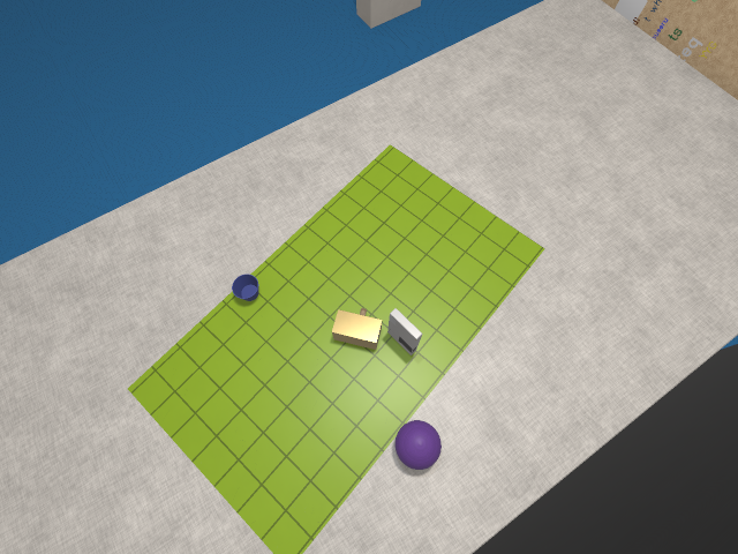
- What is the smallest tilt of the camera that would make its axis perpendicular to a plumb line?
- about 66 degrees
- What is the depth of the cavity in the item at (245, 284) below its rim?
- about 0.03 m
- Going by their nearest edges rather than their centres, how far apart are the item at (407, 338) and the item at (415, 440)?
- about 0.10 m
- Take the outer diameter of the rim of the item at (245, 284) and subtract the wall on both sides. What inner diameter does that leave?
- about 0.04 m
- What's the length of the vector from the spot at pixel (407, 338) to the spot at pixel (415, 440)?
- about 0.14 m
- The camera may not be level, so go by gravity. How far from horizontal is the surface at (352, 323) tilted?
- about 0 degrees
